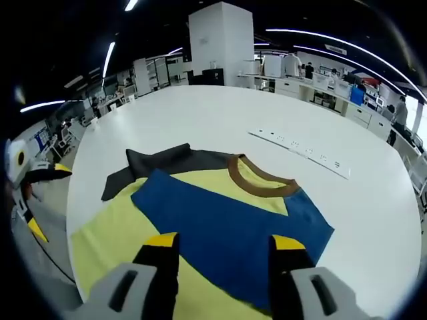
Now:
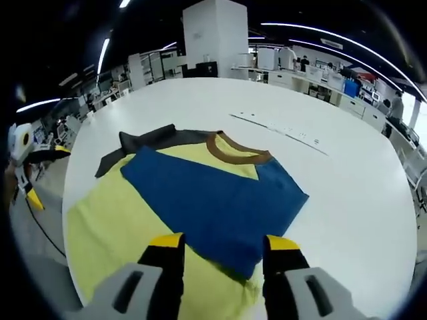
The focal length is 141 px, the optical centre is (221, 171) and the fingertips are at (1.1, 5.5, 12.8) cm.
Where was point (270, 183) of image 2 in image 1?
[298, 217]
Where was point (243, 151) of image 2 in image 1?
[270, 180]
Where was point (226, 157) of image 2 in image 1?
[252, 187]
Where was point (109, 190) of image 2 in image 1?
[118, 217]
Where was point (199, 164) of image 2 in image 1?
[223, 196]
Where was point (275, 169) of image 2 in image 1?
[302, 201]
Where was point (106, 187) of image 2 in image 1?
[114, 214]
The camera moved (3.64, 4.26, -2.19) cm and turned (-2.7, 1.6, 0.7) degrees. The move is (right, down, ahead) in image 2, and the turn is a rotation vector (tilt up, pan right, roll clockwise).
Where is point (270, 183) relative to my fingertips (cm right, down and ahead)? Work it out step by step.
Match in image 1: (298, 217)
Lens distortion: too large to triangulate
Estimated depth ≈ 20.9 cm
Right of the camera ≈ 7.6 cm
Down from the camera ≈ 1.9 cm
Offset = (right, down, depth) - fingertips = (7.6, 1.9, 20.9) - (1.1, 5.5, 12.8) = (6.5, -3.6, 8.1) cm
Would the fingertips close on that exact spot? no
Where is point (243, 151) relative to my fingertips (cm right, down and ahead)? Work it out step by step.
Match in image 1: (270, 180)
Lens distortion: small
With the camera's turn undone = (270, 180) rotated by (2.7, -1.6, -0.7) degrees = (266, 173)
Shift in x = 266 - 243 = 23 px
Pixels from centre = 266 - 221 = 45 px
Depth = (focal length * move right - pixels from centre * move ahead) / shift = (141 * 3.64 - 45 * (-2.19)) / 23 = (513.24 - (-98.55)) / 23 = 611.79 / 23 = 26.6 cm
Right of the camera ≈ 4.3 cm
Down from the camera ≈ -3.8 cm
Offset = (right, down, depth) - fingertips = (4.3, -3.8, 26.6) - (1.1, 5.5, 12.8) = (3.2, -9.3, 13.8) cm
Would the fingertips close on that exact spot? no
